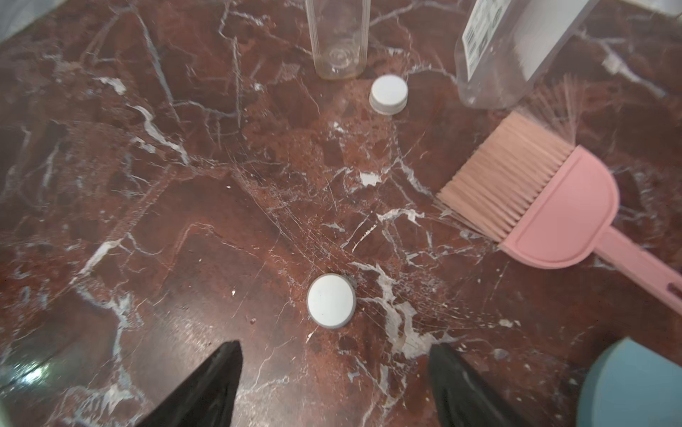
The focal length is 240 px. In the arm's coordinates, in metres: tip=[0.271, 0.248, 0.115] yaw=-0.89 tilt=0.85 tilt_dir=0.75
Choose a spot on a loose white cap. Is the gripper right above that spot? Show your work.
Loose white cap: pixel (331, 300)
Spot straight below the gripper: (345, 336)
Gap right in the image ≈ -0.010 m
Gap up in the image ≈ 0.025 m
Image right, in the arm's axes = (cos(yaw), sin(yaw)) = (cos(-0.89), sin(-0.89)) = (0.629, -0.777)
Image up, in the arm's axes = (-sin(yaw), cos(yaw)) = (0.777, 0.629)
Move = gap right × image right + gap up × image up = -0.010 × (0.629, -0.777) + 0.025 × (0.777, 0.629) = (0.013, 0.023) m
Goal = tip + move = (0.271, 0.248) + (0.013, 0.023) = (0.284, 0.271) m
Distance to move = √(0.013² + 0.023²) = 0.026 m
Lined up (within 0.02 m)? 0.026 ≥ 0.02, so no
